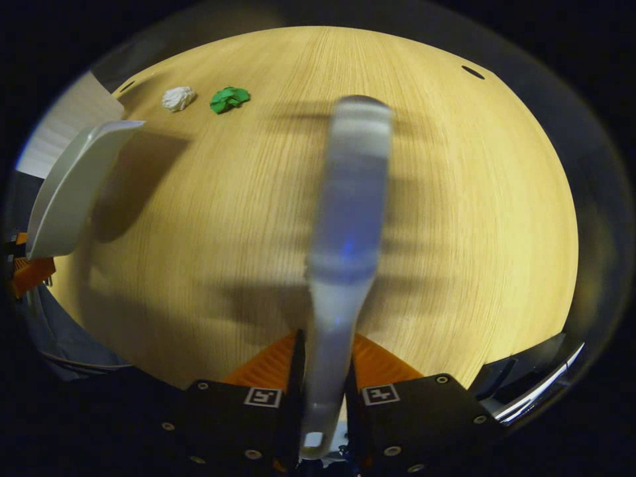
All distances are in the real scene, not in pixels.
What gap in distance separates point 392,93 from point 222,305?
0.26m

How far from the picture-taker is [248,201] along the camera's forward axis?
14.3cm

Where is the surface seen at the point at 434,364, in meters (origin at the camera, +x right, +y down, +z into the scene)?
(0.097, 0.117, 0.126)

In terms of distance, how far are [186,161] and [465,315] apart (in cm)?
27.7

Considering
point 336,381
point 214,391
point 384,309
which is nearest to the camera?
point 214,391

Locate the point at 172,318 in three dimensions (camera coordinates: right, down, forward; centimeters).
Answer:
(-12.2, 7.5, 13.6)

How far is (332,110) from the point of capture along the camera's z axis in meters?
0.15

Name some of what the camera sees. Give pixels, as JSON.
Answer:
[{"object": "paper wads", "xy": [178, 97]}, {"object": "broom", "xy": [347, 218]}]

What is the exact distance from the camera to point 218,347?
13.3 cm

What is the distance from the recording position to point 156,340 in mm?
133

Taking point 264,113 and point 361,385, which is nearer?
point 361,385

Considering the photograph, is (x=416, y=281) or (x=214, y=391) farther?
(x=416, y=281)

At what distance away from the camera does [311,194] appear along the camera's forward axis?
144 millimetres

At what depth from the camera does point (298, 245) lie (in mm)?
141

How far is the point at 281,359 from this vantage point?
0.326 feet

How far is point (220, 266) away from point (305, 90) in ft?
0.62

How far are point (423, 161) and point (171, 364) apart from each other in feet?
0.99

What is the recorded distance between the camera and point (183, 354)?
13.2 cm
